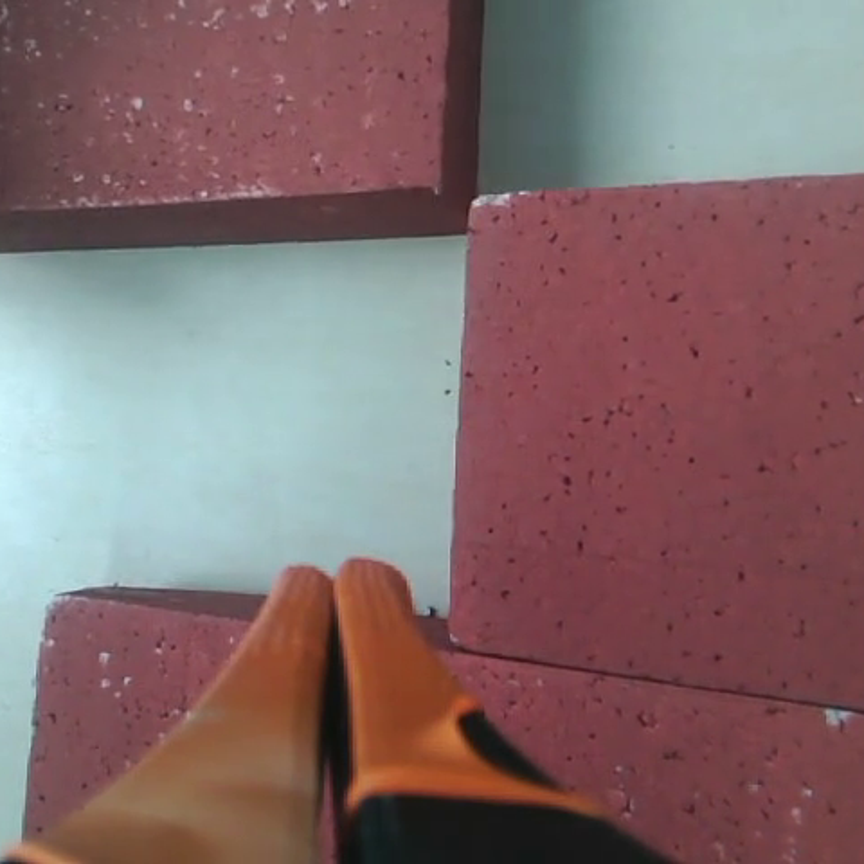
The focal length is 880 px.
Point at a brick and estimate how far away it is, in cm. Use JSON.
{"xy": [690, 472], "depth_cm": 20.8}
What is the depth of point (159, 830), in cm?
6.1
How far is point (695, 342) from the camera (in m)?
0.211
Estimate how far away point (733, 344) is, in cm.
20.9
